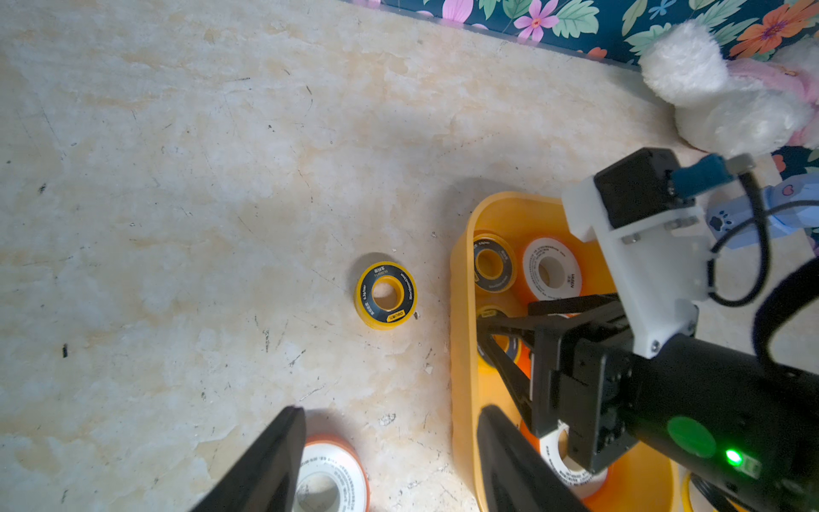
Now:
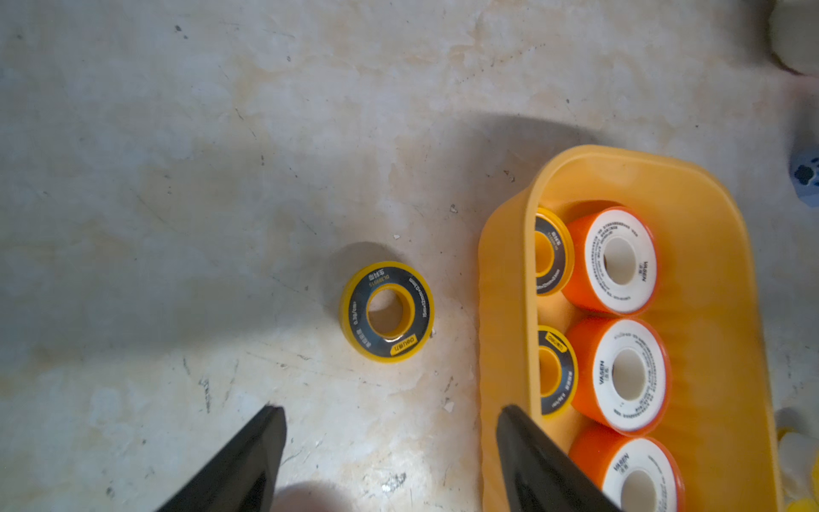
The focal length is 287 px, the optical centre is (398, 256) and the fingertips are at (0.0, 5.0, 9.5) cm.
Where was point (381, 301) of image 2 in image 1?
[382, 290]
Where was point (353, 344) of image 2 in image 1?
[362, 316]
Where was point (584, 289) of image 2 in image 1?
[524, 289]
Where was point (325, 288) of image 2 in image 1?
[346, 279]
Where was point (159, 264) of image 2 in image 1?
[246, 257]
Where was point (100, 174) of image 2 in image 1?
[219, 204]
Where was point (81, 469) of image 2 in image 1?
[189, 377]
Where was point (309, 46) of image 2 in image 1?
[344, 135]
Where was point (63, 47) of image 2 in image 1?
[209, 136]
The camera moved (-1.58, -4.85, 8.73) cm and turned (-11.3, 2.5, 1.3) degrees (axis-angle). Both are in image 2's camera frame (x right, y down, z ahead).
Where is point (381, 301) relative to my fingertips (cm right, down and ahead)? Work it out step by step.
In image 1: (382, 290)
Lens distortion: small
Without the rotation = (382, 290) rotated by (11.3, -2.5, -1.3) degrees = (370, 234)
Parallax in y = 234 - 301 = -67 px
Pixels from centre = 234 - 256 = -22 px
Depth = (focal length * move down - pixels from centre * move ahead) / parallax = (287 * (-4.85) - (-22) * 8.73) / (-67) = (-1391.95 - (-192.06)) / (-67) = -1199.89 / (-67) = 17.9 cm
Right of the camera = (x - centre x) * depth / focal length = (381 - 398) * 17.9 / 287 = -1.1 cm
Down from the camera = (y - centre y) * depth / focal length = (301 - 256) * 17.9 / 287 = 2.8 cm
From the fingertips = (right, down, depth) - fingertips = (-1.1, 2.8, 17.9) - (0.0, 5.0, 9.5) = (-1.1, -2.2, 8.4) cm
Is that point where the fingertips would close? no
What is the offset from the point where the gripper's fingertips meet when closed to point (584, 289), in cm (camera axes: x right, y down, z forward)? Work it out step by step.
In image 1: (524, 289)
Lens distortion: small
Without the rotation = (524, 289) rotated by (11.3, -2.5, -1.3) degrees = (509, 229)
Parallax in x = 509 - 584 = -75 px
Pixels from centre = 509 - 398 = 111 px
Depth = (focal length * move right - pixels from centre * move ahead) / parallax = (287 * (-1.58) - 111 * 8.73) / (-75) = (-453.46 - 969.03) / (-75) = -1422.49 / (-75) = 19.0 cm
Right of the camera = (x - centre x) * depth / focal length = (584 - 398) * 19.0 / 287 = 12.3 cm
Down from the camera = (y - centre y) * depth / focal length = (289 - 256) * 19.0 / 287 = 2.2 cm
From the fingertips = (right, down, depth) - fingertips = (12.3, 2.2, 19.0) - (0.0, 5.0, 9.5) = (12.3, -2.8, 9.5) cm
Is that point where the fingertips would close? no
